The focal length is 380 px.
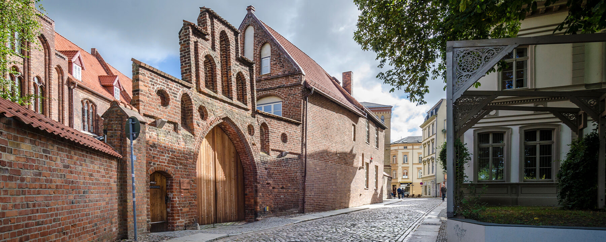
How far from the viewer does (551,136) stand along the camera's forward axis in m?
13.9

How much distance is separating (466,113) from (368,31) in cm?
538

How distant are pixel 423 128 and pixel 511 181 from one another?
142 feet

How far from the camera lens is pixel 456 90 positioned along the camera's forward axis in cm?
683

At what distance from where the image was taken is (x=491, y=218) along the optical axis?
6664mm

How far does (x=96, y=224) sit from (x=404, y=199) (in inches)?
1357

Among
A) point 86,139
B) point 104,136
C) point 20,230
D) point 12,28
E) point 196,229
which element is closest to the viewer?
point 20,230

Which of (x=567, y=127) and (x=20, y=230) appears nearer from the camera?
(x=20, y=230)

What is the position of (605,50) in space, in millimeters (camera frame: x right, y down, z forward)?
(9662, -2240, 12211)

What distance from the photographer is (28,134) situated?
4938mm

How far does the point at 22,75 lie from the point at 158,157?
17.5 meters

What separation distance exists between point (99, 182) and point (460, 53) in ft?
23.3

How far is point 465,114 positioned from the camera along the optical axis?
8.16m

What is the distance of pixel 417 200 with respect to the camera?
34844 mm

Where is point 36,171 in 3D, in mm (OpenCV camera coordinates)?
(-3584, 677, 5148)

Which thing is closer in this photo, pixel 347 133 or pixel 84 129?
pixel 347 133

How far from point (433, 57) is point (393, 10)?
202 centimetres

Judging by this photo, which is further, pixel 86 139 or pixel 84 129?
pixel 84 129

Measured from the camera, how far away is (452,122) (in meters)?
6.91

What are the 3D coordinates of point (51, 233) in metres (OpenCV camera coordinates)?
(-3.62, 1.63, 5.51)

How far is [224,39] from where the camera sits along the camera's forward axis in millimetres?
12578

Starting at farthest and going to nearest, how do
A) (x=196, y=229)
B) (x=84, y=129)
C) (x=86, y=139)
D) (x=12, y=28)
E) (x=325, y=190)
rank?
1. (x=84, y=129)
2. (x=325, y=190)
3. (x=12, y=28)
4. (x=196, y=229)
5. (x=86, y=139)

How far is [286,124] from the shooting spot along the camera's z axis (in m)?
15.3
